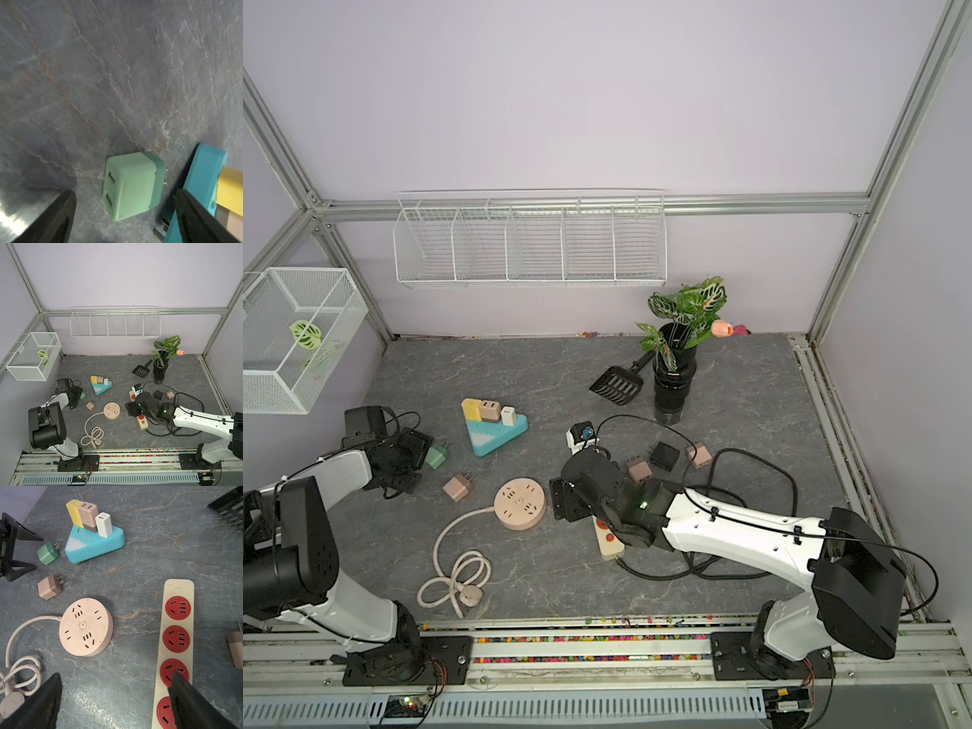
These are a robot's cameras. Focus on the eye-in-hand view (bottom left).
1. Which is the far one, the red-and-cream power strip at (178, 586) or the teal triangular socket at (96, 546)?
The teal triangular socket is deeper.
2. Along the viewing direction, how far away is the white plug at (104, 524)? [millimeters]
I'd say 271 mm.
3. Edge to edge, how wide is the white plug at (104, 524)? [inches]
Best guess: 1.2 in.
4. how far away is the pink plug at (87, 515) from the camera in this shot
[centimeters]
Estimated at 27.9 cm.
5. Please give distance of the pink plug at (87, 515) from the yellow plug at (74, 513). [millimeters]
Around 46 mm.
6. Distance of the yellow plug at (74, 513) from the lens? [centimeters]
Maybe 30.2 cm.
